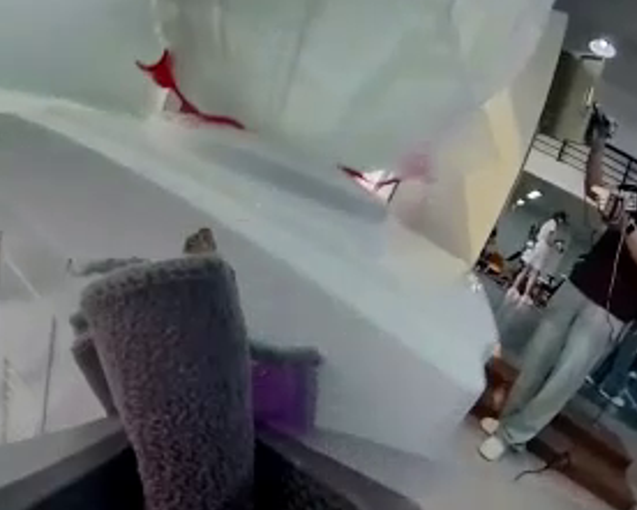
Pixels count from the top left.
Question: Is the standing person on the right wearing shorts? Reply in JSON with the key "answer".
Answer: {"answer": "no"}

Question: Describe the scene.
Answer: A fuzzy grey cloth with a purple patch is at the gripper in the foreground, in front of a large pale surface. Translucent whitish material with red strips hangs above it. At the right, tilted in view, a person in a dark top and light trousers stands indoors, with another person in white farther back.

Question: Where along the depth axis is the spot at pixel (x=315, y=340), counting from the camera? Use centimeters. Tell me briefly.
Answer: The depth is 10.2 cm.

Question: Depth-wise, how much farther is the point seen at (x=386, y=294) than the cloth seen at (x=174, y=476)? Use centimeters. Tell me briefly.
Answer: 5.3 cm behind.

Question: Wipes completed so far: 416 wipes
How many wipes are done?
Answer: So far, 416 wipes have been completed.

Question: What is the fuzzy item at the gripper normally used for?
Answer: Wiping or drying things

